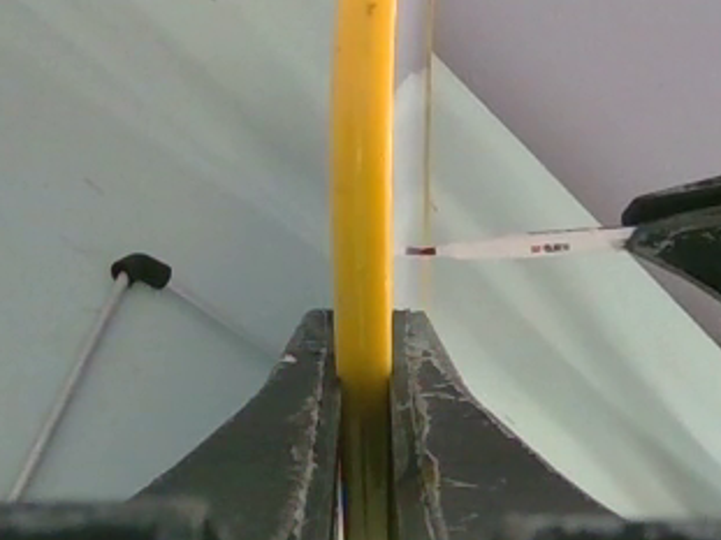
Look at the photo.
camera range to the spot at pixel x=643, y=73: 0.85 m
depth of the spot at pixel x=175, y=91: 0.53 m
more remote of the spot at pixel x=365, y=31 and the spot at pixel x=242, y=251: The spot at pixel x=242, y=251
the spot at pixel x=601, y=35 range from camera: 0.85 m
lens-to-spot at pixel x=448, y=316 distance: 0.58 m
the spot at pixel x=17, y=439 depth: 0.33 m
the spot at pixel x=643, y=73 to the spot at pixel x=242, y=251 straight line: 0.50 m
